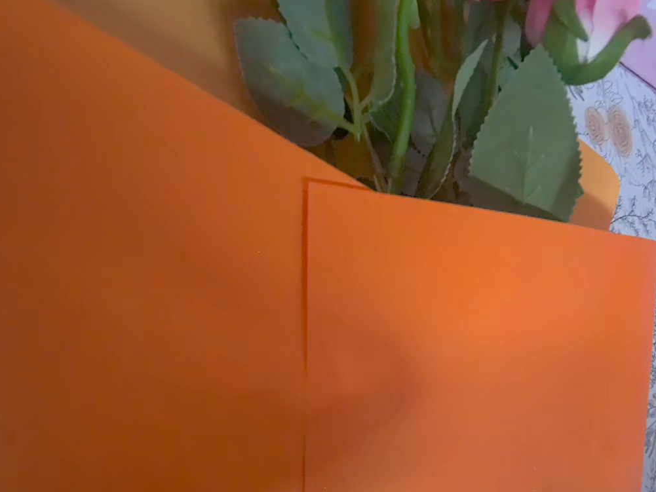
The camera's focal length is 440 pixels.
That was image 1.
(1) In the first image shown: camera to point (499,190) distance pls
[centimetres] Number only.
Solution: 16.7
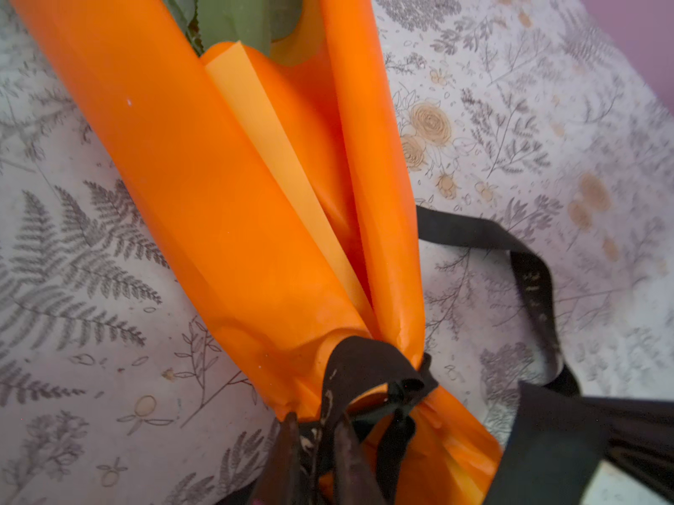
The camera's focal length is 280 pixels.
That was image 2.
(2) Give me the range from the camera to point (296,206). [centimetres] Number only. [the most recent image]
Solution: 12.6
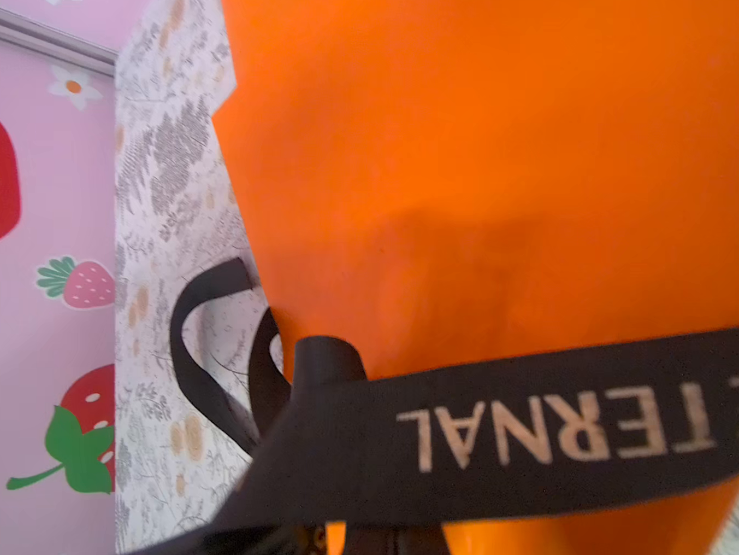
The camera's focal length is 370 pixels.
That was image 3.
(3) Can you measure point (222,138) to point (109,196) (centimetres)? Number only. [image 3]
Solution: 48.5
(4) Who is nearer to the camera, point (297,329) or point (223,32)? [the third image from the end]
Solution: point (297,329)
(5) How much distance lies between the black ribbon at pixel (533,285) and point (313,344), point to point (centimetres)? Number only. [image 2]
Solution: 18.8
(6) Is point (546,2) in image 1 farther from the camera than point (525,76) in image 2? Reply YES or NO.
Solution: NO
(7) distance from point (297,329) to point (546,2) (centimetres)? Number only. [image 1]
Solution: 13.9
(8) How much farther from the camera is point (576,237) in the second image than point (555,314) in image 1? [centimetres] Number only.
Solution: 10.9
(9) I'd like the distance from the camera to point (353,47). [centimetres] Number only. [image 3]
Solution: 15.5
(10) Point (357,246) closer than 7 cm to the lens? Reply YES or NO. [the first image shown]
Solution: NO
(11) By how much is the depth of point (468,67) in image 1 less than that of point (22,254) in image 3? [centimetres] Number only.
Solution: 36.8
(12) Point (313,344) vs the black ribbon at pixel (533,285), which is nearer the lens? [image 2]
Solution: point (313,344)
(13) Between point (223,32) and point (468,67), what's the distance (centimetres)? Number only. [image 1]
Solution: 8.8
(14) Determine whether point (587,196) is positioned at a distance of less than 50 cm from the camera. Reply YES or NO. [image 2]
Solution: YES
